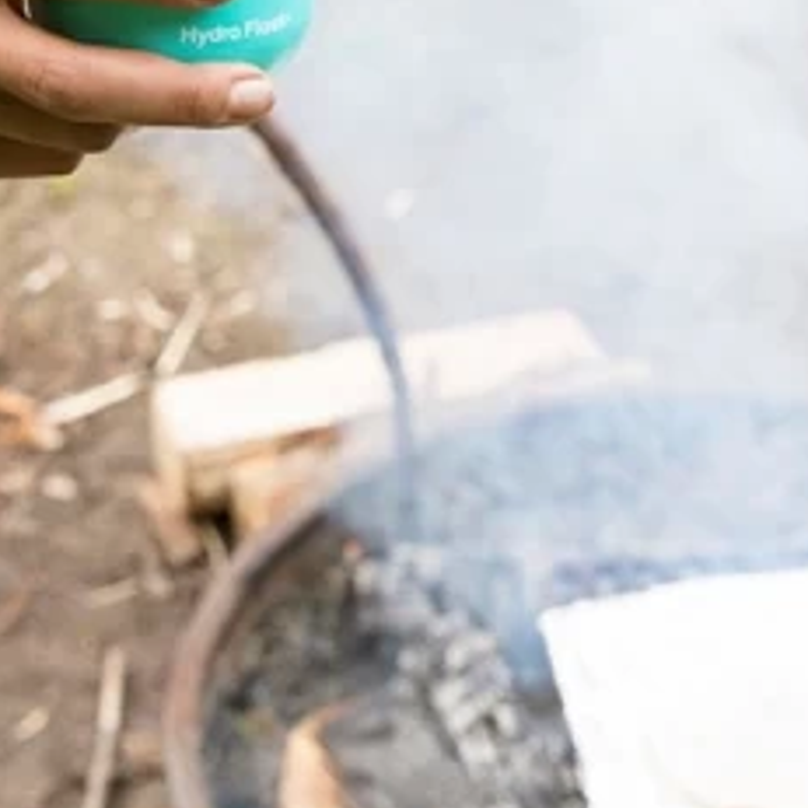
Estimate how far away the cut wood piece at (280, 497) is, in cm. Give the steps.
Opposite edges: (227, 499), (338, 471)
True span: about 13.5 cm
Apparent span = sqrt((338 - 227)^2 + (499 - 471)^2) = 114 px
Focal length: about 2270 px
Distance from the camera = focal length * true span / apparent span = 2270 * 13.5 / 114 = 268.8 cm
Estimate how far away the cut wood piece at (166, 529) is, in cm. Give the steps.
Opposite edges: (144, 477), (195, 569)
True span: about 13.1 cm
Apparent span = sqrt((195 - 144)^2 + (569 - 477)^2) = 105 px
Distance from the camera = focal length * true span / apparent span = 2270 * 13.1 / 105 = 283.2 cm
